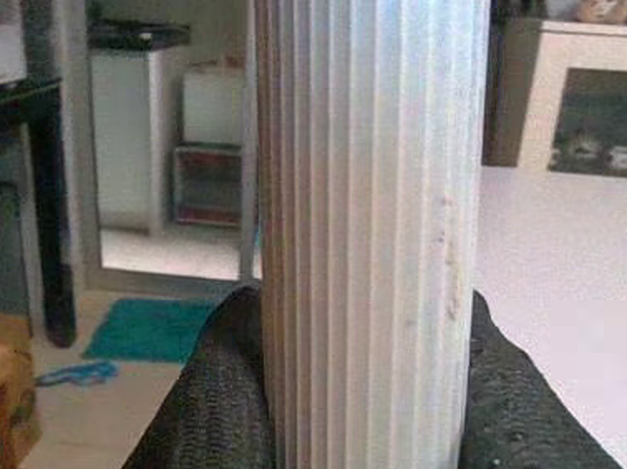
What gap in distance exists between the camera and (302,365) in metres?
0.064

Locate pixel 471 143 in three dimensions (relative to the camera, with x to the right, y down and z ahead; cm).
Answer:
(1.5, -0.9, 6.6)

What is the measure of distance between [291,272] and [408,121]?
1.7cm

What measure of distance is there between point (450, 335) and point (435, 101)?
0.022 meters

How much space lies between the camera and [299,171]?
6.2cm

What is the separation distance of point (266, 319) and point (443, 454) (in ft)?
0.072

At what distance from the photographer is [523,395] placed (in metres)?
0.069

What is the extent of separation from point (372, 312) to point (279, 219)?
0.012 m

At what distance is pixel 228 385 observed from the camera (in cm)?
6.7

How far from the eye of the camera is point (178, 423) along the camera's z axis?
63 millimetres

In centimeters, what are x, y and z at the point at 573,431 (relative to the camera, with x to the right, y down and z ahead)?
(2.6, 2.0, 6.7)

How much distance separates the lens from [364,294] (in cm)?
6.2

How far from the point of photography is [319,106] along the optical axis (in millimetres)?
61

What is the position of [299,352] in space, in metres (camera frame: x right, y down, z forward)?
(-0.001, 0.011, 0.064)

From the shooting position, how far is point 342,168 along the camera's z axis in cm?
6.1

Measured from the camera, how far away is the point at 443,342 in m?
0.063

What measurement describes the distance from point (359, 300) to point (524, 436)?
21mm

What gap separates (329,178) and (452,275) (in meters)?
0.015
